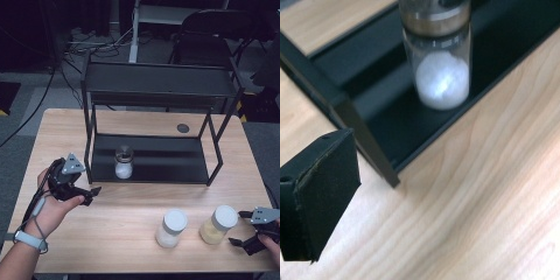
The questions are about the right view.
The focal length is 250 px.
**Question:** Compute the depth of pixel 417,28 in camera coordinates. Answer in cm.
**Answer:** 21.0 cm

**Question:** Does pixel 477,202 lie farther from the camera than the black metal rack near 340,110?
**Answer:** yep

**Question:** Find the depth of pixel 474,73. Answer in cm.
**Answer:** 29.8 cm

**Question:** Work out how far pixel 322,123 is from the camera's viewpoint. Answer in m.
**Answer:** 0.290 m

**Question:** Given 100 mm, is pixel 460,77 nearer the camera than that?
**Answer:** nope

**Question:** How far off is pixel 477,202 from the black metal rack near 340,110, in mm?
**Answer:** 148 mm

